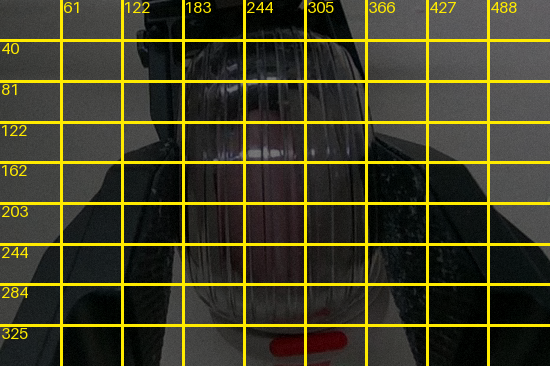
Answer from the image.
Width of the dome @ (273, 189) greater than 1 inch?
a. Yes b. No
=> a.
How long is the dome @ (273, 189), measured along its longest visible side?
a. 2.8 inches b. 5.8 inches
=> a.
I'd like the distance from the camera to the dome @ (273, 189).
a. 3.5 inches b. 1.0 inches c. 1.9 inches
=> a.
